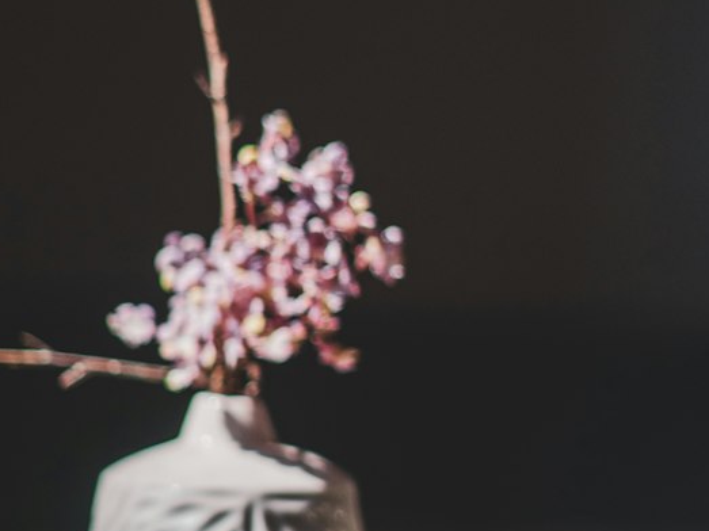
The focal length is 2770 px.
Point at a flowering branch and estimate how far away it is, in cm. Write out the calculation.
Position in the image: (241, 263)
Edge pixels: (75, 385), (339, 145)
Apparent span = sqrt((339 - 75)^2 + (385 - 145)^2) = 357 px
Actual span: about 12.1 cm
Distance = focal length * actual span / apparent span = 2770 * 12.1 / 357 = 93.9 cm
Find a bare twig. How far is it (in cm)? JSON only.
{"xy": [213, 76], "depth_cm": 99.8}
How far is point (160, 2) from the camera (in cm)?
119.9
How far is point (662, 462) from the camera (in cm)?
119.5
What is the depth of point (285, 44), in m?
1.206
